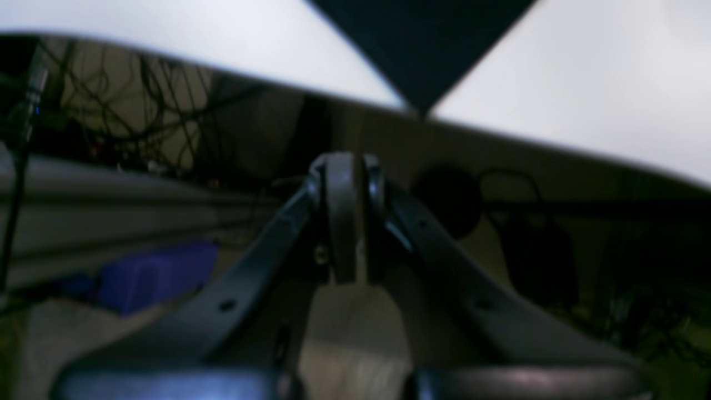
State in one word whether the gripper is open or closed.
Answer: Closed
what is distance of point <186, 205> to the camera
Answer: 0.298 metres.
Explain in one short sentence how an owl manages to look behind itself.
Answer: An owl turns its very flexible neck to look behind itself.
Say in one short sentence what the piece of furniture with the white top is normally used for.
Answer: It is used for holding things at a convenient height for working or eating.
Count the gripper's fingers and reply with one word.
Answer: Two
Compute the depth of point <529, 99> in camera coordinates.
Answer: 0.207 metres.
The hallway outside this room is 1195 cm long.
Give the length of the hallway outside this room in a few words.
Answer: 1195 cm
